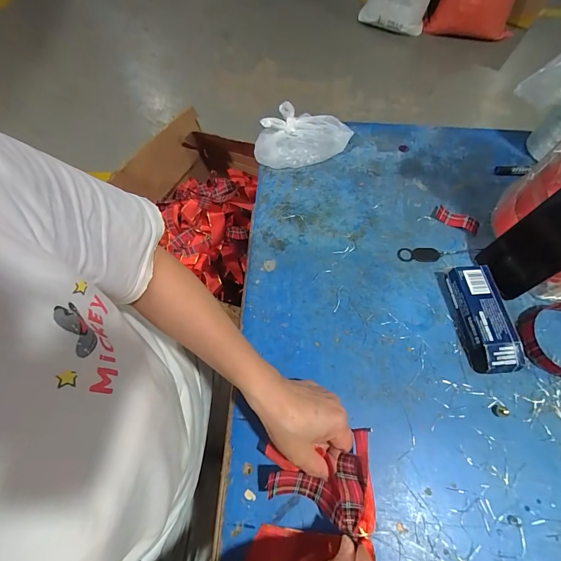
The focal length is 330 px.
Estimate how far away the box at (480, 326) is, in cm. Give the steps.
Opposite edges: (458, 266), (503, 373)
True span: about 15.4 cm
Apparent span = sqrt((503 - 458)^2 + (373 - 266)^2) = 116 px
Distance from the camera = focal length * true span / apparent span = 330 * 15.4 / 116 = 43.8 cm
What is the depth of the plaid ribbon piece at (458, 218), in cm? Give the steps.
Opposite edges: (432, 211), (478, 228)
True span: about 7.7 cm
Apparent span = sqrt((478 - 432)^2 + (228 - 211)^2) = 49 px
Distance from the camera = focal length * true span / apparent span = 330 * 7.7 / 49 = 51.9 cm
